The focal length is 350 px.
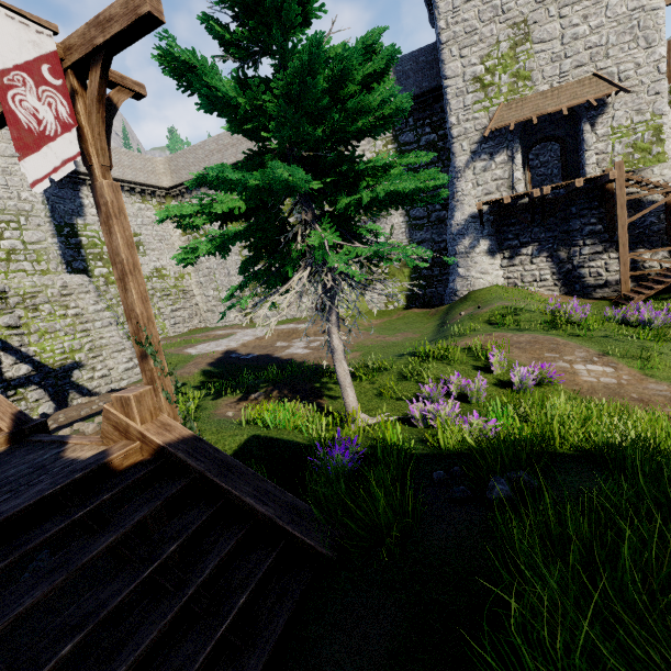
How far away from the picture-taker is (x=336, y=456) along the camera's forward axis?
4.85 meters

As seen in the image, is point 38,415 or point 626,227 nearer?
point 38,415

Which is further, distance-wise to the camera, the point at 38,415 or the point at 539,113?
the point at 539,113

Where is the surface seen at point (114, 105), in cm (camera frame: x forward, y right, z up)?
(563, -355, 370)

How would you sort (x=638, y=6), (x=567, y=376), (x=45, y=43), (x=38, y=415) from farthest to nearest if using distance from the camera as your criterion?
(x=638, y=6) > (x=38, y=415) > (x=567, y=376) > (x=45, y=43)

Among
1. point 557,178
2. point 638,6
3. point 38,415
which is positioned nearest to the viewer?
point 38,415

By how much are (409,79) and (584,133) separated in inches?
442

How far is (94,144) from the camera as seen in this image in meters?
5.20

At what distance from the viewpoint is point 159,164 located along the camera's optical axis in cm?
3130

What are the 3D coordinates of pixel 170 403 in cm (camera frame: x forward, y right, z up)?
(592, -275, -114)

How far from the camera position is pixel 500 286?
19.8 m

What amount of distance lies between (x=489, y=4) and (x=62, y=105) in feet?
75.1

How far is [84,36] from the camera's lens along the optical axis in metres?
4.73

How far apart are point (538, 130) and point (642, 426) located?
20.4 meters

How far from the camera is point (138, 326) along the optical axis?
562 centimetres

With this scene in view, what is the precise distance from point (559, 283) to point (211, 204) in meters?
19.8

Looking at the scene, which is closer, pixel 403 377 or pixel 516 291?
pixel 403 377

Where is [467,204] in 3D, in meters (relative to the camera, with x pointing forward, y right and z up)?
(20.41, 7.73, 7.66)

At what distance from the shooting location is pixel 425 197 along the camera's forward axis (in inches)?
273

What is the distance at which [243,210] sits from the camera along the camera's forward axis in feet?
22.0

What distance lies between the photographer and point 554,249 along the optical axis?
64.2 feet

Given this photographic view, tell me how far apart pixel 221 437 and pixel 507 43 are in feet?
77.3

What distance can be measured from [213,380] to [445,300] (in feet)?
50.0
